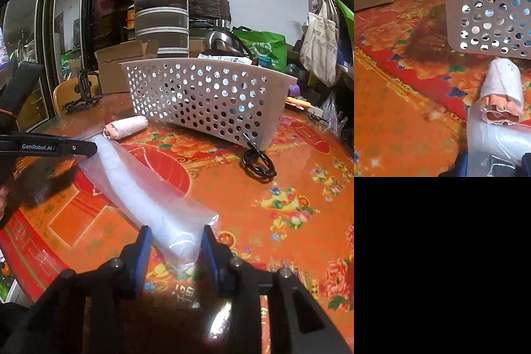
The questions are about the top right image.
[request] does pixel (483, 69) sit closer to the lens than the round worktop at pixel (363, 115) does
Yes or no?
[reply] No
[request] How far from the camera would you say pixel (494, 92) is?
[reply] 14 cm
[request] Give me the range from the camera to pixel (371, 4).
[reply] 39 cm
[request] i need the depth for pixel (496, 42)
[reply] 19 cm
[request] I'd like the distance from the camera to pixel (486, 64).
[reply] 21 cm
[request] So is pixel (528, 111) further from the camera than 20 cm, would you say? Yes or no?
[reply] No
